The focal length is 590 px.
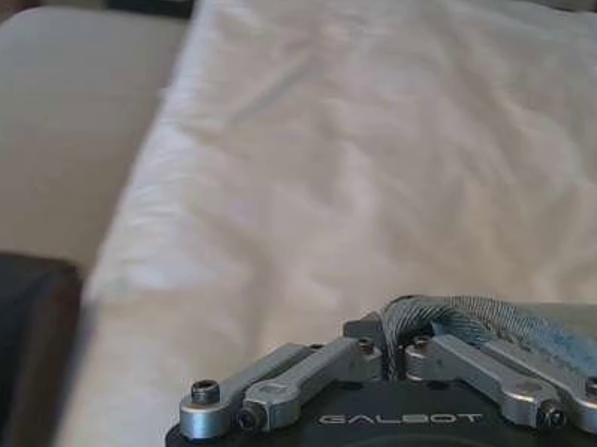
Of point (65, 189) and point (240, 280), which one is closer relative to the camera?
point (240, 280)

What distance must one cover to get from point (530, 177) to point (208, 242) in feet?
1.478

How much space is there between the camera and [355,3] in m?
1.253

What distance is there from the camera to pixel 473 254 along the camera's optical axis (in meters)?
0.651

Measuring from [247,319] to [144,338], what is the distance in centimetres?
8.8

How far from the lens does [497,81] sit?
1.037m

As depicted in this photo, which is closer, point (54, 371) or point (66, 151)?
point (54, 371)

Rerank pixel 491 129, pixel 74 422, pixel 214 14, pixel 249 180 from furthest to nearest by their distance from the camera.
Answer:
pixel 214 14, pixel 491 129, pixel 249 180, pixel 74 422

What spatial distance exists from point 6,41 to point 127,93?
333 mm

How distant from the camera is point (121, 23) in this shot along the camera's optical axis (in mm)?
1414

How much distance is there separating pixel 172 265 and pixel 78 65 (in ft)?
2.776

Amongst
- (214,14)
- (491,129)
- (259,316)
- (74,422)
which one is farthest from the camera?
(214,14)

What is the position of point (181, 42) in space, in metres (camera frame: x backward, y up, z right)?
(-1.386, 0.424, -0.271)

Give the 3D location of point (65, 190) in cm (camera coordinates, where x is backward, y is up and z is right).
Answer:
(-92.7, 5.1, -35.3)

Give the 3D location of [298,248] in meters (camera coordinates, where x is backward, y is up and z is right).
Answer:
(-0.612, -0.025, 0.001)

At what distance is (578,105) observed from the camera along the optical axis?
1.028 m

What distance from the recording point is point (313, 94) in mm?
891

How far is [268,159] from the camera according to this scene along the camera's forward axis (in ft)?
2.329

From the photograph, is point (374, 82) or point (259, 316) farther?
point (374, 82)

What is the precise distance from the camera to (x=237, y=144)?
2.396 feet

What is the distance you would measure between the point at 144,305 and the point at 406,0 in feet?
3.465

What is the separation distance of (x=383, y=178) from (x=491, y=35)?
2.360ft

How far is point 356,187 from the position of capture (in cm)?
69.0
